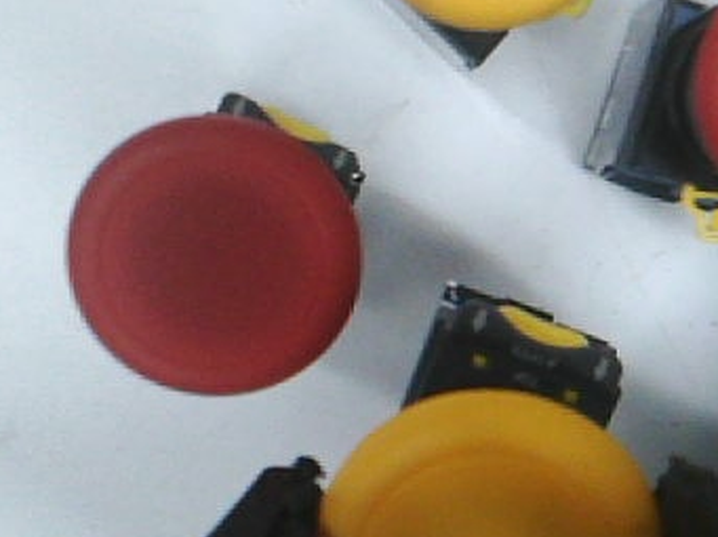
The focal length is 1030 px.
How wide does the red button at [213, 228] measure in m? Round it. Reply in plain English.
Maybe 0.04 m.
